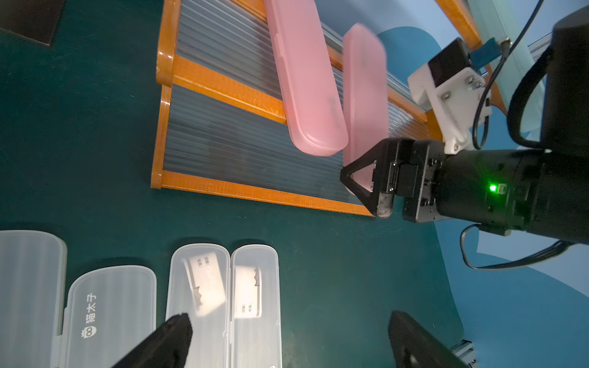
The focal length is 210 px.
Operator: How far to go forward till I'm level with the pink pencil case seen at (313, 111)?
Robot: 16.1 centimetres
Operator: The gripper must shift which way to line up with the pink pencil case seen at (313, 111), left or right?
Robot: Right
